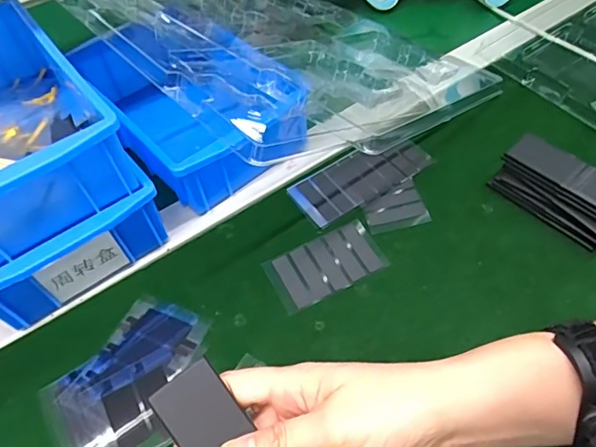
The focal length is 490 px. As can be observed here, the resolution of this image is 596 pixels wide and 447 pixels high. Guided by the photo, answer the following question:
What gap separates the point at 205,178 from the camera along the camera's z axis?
37.8 centimetres

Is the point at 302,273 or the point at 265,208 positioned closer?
the point at 302,273

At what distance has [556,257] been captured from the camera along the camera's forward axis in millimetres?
360

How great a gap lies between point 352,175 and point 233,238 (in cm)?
11.5

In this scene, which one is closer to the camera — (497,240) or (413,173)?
(497,240)

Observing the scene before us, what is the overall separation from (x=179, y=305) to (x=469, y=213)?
0.239m

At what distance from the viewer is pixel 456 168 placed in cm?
43.1

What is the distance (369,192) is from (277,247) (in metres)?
0.093

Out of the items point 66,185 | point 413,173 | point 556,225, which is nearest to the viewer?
point 66,185

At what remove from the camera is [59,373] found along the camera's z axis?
0.342m

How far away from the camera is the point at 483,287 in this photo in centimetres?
35.0

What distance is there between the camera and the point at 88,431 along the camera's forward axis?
314 millimetres

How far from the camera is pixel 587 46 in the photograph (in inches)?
20.28

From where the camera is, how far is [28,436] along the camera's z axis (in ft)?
1.044

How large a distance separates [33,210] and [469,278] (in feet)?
0.969

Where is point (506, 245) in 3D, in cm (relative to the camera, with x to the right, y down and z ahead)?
(16.3, 1.7, 37.0)

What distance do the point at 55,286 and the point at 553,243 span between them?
369 millimetres

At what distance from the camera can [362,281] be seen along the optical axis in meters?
0.359

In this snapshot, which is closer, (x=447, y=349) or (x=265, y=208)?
(x=447, y=349)

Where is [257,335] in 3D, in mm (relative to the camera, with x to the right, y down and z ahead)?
(-28, 78, 343)

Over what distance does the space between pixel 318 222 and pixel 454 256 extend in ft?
0.363

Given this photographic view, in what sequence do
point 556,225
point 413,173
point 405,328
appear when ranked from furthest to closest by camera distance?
point 413,173 → point 556,225 → point 405,328

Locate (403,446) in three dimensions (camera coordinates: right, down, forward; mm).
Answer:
(47, 100, 215)
